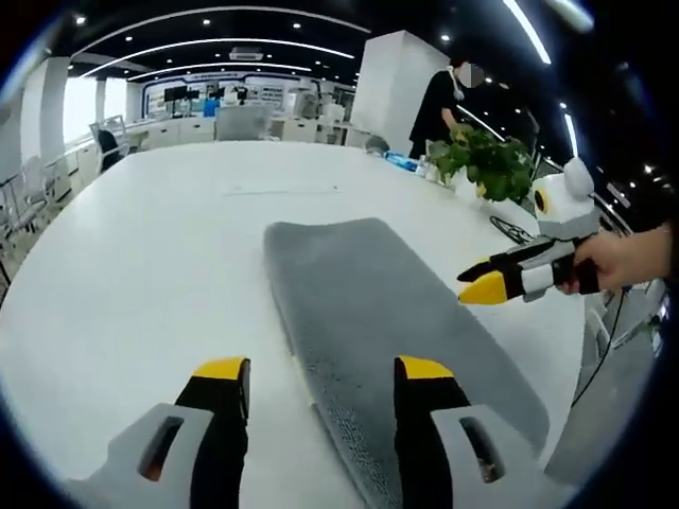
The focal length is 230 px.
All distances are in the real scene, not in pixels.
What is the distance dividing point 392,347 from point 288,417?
96 mm

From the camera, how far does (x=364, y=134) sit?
2.818 meters

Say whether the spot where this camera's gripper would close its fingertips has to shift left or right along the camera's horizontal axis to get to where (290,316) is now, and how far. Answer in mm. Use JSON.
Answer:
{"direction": "left", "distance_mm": 33}

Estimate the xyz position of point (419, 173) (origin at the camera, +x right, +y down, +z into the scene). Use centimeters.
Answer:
(34.6, -34.1, 80.2)

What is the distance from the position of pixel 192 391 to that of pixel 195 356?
0.300ft

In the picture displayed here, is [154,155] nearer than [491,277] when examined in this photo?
No

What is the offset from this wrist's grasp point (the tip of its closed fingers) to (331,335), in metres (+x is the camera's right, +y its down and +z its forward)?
(0.002, 0.008, 0.043)

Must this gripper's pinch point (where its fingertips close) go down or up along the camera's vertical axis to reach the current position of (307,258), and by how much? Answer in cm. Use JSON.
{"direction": "up", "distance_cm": 5.2}

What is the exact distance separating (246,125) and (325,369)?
2.432 meters

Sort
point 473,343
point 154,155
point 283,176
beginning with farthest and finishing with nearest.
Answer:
1. point 154,155
2. point 283,176
3. point 473,343

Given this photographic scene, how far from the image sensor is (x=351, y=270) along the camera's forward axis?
0.243 m

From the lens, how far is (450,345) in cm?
18.2

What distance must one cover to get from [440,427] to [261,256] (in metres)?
0.234

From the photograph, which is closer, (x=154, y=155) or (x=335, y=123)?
(x=154, y=155)

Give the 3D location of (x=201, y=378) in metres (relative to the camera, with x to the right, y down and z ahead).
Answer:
(-0.056, 0.050, 0.074)

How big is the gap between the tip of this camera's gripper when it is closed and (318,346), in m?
0.040

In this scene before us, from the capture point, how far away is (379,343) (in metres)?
0.168

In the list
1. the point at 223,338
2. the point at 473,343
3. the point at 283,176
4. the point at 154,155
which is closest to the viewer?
the point at 223,338

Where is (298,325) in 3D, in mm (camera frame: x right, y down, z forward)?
(-27, 53, 176)

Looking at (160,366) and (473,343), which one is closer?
(160,366)

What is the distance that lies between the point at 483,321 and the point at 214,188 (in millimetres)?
486

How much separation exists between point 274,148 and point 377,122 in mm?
2681

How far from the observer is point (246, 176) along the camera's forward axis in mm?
446

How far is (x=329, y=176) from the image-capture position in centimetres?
53.4

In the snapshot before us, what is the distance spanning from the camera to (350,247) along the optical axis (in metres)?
0.278

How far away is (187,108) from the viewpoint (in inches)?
141.80

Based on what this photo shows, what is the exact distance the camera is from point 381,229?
33.1 cm
